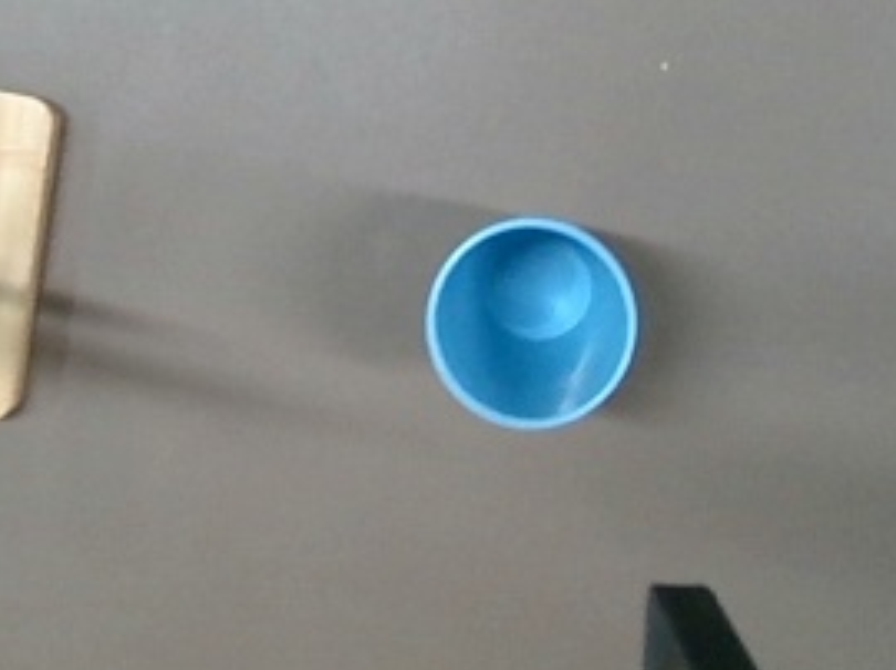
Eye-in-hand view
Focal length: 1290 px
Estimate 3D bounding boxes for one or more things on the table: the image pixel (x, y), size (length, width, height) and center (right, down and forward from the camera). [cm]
- blue cup: [529, 323], [8.2, 7.5, 8.4], [3.4, -0.9, 55.5] cm

